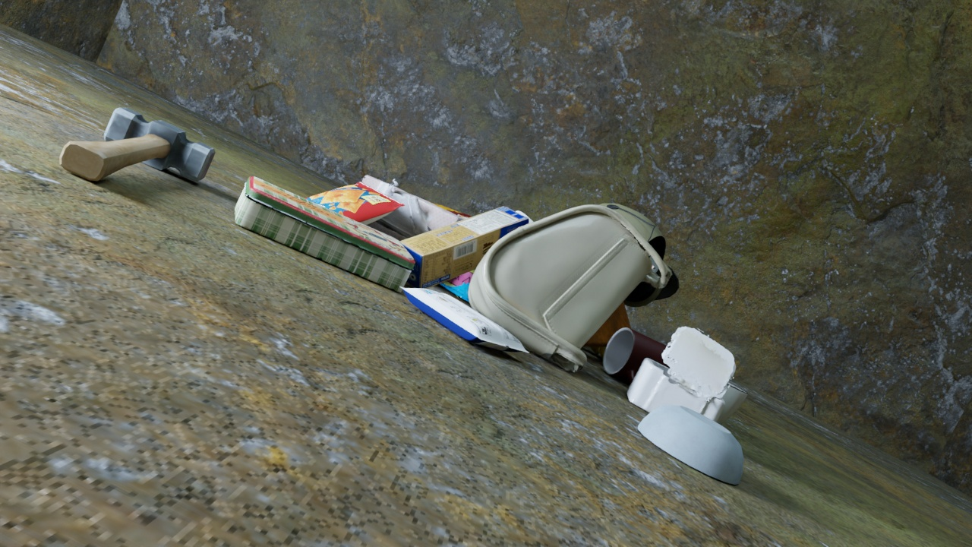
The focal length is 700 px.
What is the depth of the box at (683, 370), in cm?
86.5
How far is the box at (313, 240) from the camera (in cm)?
81.5
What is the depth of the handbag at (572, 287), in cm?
89.7
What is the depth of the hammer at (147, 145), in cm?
73.8
